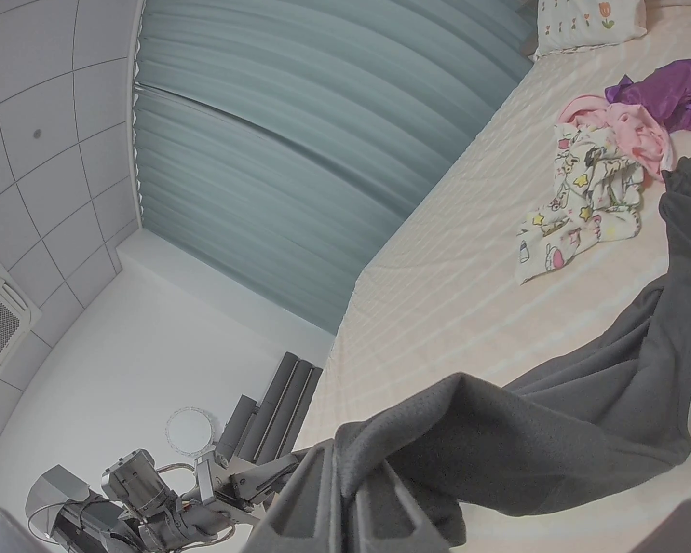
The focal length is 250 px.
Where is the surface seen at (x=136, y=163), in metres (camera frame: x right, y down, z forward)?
(-2.107, -1.237, 2.005)

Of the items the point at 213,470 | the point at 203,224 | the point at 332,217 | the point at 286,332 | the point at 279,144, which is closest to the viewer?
the point at 213,470

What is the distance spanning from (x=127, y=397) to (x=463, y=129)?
3.568 metres

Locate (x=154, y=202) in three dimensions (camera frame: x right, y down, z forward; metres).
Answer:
(-2.068, -0.878, 2.296)

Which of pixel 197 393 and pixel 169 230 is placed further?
pixel 169 230

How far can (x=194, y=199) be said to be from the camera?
2.176 metres

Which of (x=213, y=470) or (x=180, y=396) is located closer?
(x=213, y=470)

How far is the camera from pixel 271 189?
6.336ft

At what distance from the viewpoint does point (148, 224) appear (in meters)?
2.563

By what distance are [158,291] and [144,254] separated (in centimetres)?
46.9

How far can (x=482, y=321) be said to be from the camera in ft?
1.419

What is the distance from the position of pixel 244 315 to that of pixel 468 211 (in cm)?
247.9

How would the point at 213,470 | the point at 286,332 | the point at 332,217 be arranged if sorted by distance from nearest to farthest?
the point at 213,470 → the point at 332,217 → the point at 286,332

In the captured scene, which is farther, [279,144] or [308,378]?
[308,378]

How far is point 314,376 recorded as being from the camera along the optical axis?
2548mm

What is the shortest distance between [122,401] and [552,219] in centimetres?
319.9

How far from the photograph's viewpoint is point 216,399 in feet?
7.229

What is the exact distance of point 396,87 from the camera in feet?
4.164

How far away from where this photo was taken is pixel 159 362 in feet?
7.043

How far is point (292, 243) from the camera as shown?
2248 millimetres

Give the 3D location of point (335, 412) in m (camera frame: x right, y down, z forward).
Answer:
(-0.034, 0.478, 0.801)

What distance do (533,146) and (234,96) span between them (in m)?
1.816

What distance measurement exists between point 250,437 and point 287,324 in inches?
50.51
